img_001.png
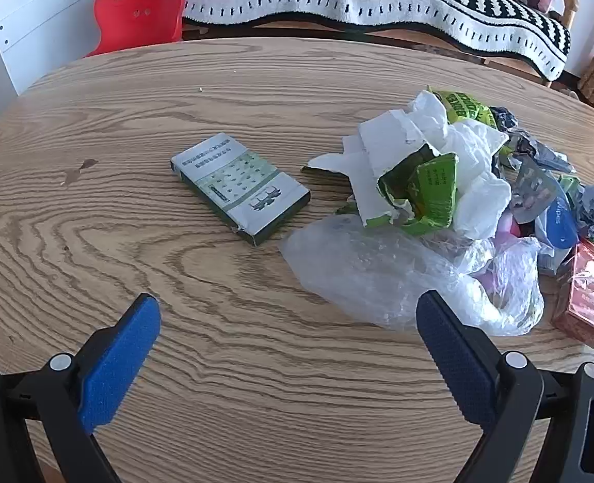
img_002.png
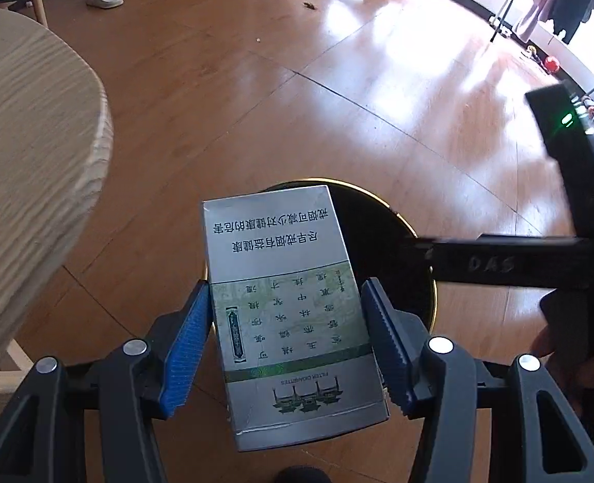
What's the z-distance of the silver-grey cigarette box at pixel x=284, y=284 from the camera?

4.5 inches

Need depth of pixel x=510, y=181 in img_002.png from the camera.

35.5 inches

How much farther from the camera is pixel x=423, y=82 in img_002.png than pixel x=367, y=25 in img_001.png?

9.6 inches

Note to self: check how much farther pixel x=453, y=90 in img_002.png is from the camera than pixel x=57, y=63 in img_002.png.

37.7 inches

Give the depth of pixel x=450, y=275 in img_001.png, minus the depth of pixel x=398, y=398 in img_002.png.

3.4 inches

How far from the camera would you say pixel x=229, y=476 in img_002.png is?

15.9 inches

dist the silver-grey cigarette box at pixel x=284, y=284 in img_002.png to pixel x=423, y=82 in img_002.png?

47.7 inches

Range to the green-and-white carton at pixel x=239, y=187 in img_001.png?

8.9 inches

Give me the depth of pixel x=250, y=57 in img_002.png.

34.0 inches

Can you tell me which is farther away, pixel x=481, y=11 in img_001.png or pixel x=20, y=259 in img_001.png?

pixel x=481, y=11 in img_001.png

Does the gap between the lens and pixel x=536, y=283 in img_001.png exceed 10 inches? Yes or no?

no

